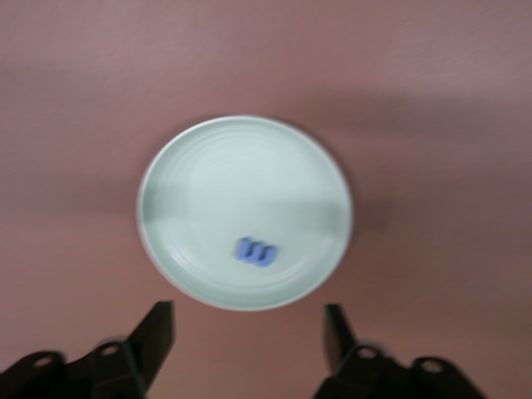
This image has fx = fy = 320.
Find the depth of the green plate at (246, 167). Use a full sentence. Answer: From the viewpoint of this photo, the green plate at (246, 167) is 12.1 inches away.
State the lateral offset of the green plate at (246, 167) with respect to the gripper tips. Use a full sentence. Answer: The lateral offset of the green plate at (246, 167) from the gripper fingertips is 0.5 inches to the left.
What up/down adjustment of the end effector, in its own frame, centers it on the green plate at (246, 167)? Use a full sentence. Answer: In the gripper frame, the vertical correction needed to align with the green plate at (246, 167) is 3.3 inches up.
